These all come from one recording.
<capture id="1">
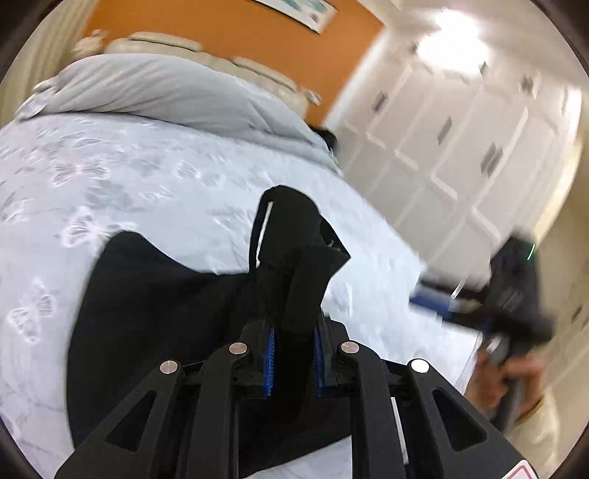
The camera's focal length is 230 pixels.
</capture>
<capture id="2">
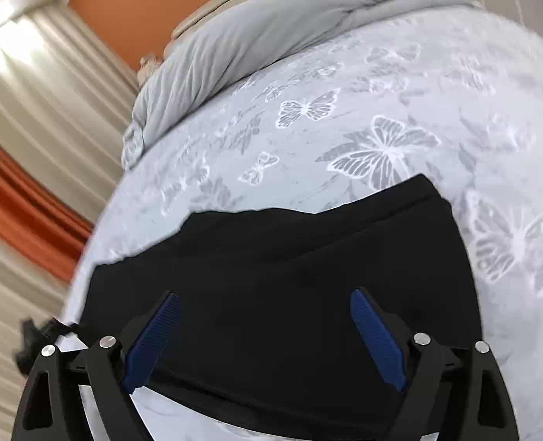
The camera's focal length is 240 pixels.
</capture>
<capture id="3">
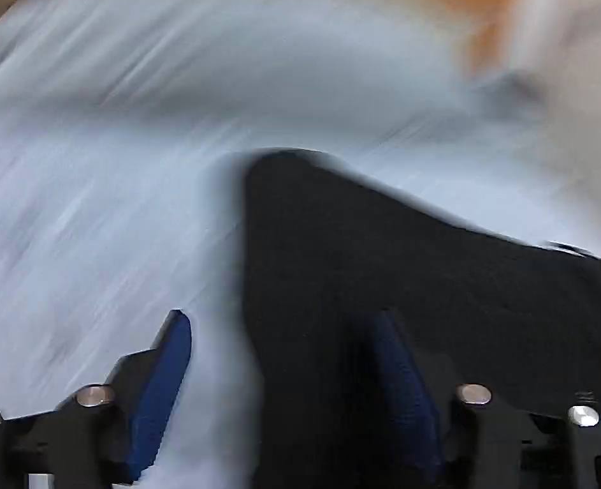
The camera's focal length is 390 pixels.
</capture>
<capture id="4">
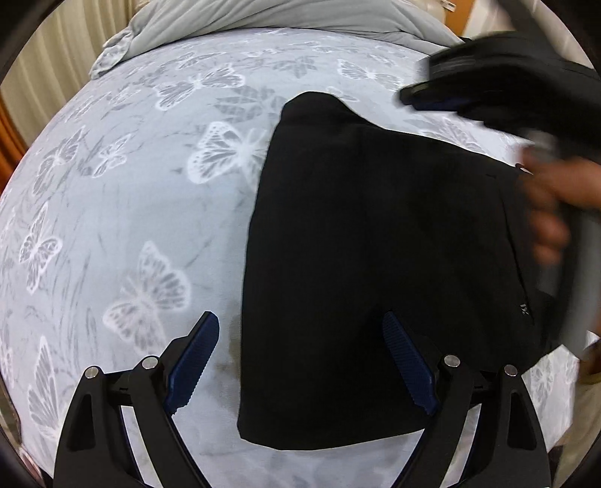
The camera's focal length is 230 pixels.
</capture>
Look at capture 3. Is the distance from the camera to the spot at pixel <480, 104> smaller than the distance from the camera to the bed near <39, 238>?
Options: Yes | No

No

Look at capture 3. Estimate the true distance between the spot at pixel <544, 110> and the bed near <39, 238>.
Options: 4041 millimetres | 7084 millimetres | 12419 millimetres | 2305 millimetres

2305 millimetres

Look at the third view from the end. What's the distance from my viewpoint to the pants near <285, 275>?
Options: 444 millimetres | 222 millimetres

222 millimetres

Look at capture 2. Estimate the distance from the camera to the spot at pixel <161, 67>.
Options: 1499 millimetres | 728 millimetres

728 millimetres

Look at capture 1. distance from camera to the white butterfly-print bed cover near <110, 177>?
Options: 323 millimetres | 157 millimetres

323 millimetres

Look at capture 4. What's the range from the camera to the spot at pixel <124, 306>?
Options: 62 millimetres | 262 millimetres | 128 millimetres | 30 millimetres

128 millimetres

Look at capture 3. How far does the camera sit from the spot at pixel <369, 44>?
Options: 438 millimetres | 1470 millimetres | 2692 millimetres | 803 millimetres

803 millimetres

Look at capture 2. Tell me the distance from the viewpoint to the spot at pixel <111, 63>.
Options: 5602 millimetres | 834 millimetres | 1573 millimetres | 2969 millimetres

1573 millimetres

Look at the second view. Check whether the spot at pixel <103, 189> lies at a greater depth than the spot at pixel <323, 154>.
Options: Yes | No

Yes

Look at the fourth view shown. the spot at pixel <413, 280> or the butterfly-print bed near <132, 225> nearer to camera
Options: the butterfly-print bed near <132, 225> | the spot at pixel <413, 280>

the spot at pixel <413, 280>

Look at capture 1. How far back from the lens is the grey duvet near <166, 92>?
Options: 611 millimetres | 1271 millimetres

611 millimetres

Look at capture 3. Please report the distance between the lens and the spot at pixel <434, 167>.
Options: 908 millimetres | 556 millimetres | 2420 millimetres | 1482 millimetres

908 millimetres

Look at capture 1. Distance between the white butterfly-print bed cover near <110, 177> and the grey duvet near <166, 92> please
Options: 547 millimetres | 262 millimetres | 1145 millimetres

547 millimetres

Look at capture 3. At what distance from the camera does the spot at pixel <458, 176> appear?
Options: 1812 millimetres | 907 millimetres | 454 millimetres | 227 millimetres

907 millimetres

